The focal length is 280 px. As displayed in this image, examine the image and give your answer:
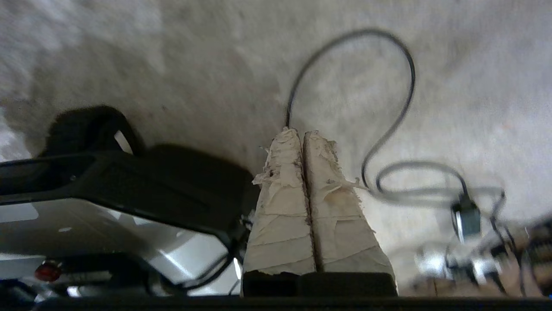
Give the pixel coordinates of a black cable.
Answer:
(409, 98)

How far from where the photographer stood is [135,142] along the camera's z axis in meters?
0.512

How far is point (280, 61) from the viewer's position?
43.2 cm

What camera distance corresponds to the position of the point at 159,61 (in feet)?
1.421

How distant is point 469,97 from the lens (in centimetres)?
47.2

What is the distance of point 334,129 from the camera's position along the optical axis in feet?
1.647

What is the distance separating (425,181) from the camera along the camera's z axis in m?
0.596

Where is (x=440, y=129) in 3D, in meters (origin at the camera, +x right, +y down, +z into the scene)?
(0.297, -0.048, 0.507)

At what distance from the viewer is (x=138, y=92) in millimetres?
465

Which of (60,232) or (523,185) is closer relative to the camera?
(60,232)

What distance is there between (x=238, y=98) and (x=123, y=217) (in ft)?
0.861

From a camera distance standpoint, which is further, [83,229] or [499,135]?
[499,135]

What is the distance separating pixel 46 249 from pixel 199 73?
304 mm

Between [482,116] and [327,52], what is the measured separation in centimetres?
31.1

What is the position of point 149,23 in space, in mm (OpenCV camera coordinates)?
(-187, -191, 401)

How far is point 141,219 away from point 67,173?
0.363 ft

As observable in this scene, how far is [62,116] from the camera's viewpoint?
16.23 inches

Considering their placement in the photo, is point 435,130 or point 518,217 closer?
point 435,130
